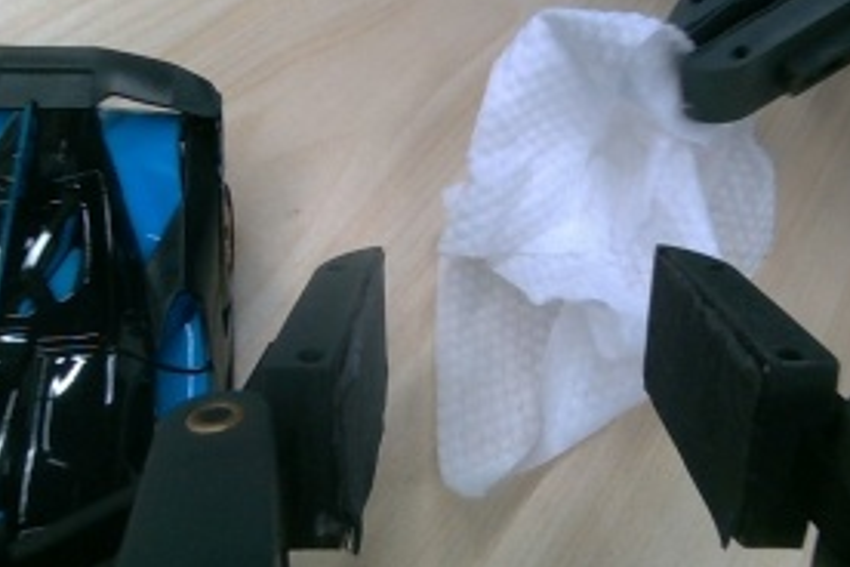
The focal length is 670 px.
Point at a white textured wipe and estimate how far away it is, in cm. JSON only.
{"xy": [605, 177], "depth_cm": 13.9}
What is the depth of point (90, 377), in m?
0.106
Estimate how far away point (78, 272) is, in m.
0.114
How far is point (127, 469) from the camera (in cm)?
10.4
